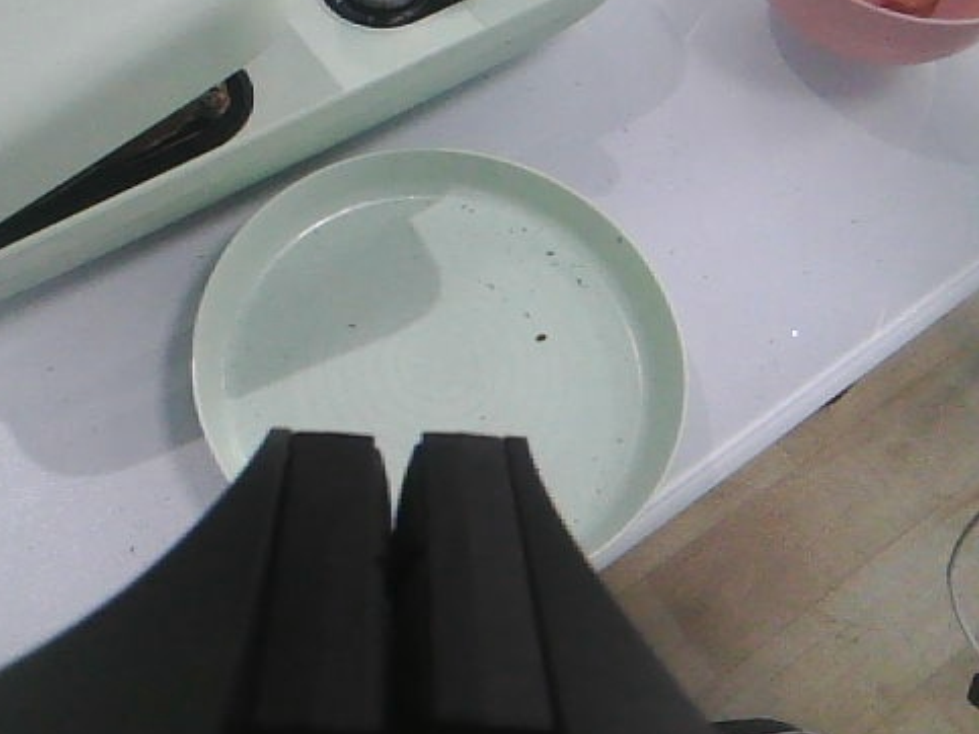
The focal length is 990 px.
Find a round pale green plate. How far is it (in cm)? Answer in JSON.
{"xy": [408, 295], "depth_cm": 40.0}
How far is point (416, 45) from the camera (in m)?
0.396
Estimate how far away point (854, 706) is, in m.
1.092
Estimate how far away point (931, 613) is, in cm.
114.9
